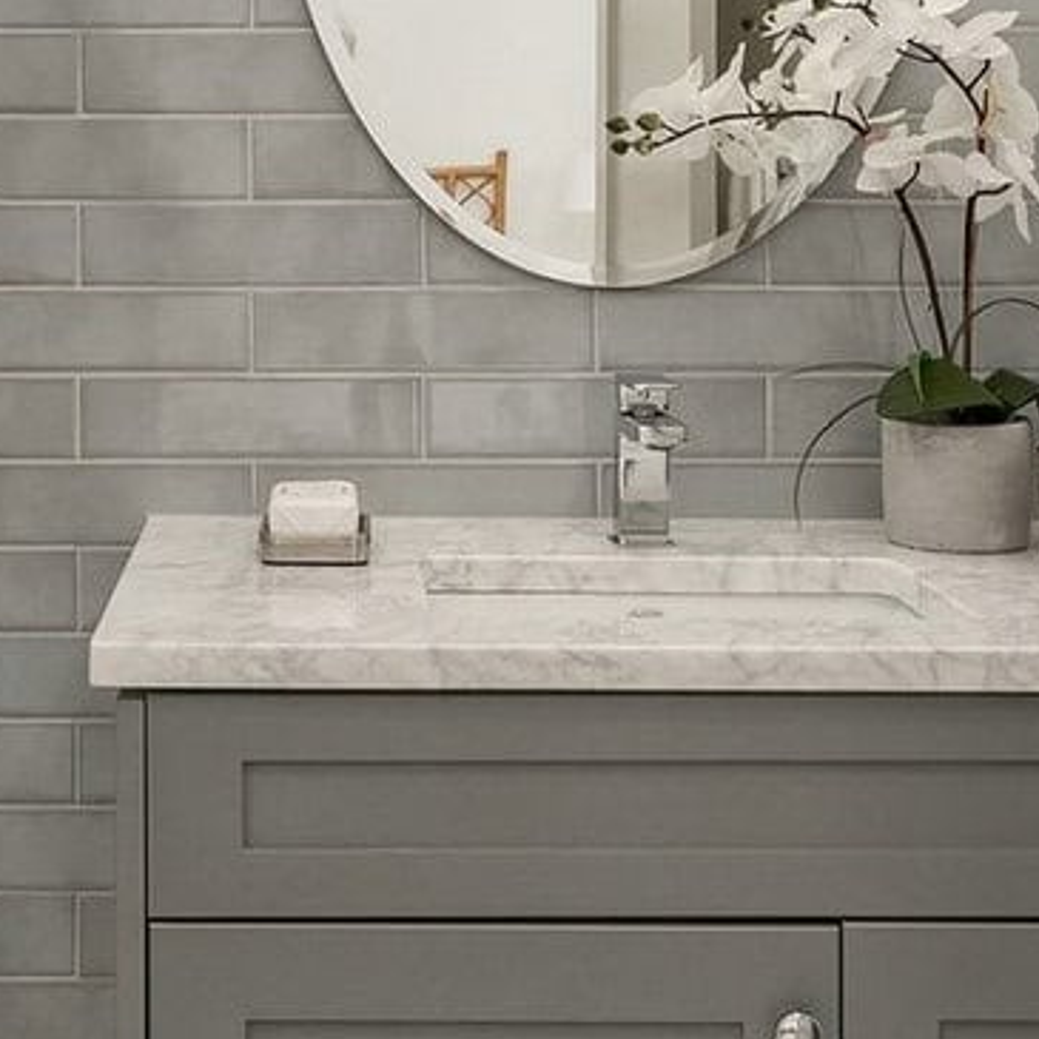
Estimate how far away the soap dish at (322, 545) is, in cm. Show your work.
Endpoints: (258, 549), (371, 539)
True span ≈ 9.4 cm
Apparent span = √((371 - 258)² + (549 - 539)²) = 113 px
Focal length ≈ 2550 px
Distance = focal length · true span / apparent span = 2550 · 9.4 / 113 = 212.1 cm
